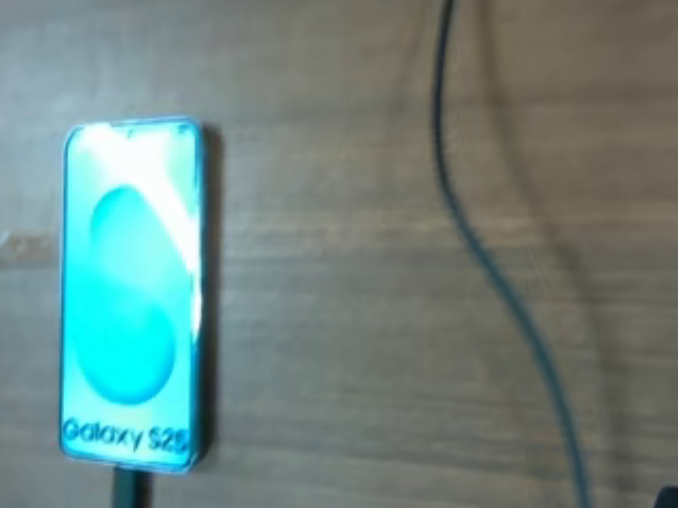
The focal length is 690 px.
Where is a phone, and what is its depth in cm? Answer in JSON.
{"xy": [132, 159], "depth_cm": 29.5}
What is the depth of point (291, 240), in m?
0.276
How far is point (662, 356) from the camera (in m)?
0.232
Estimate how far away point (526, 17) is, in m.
0.249
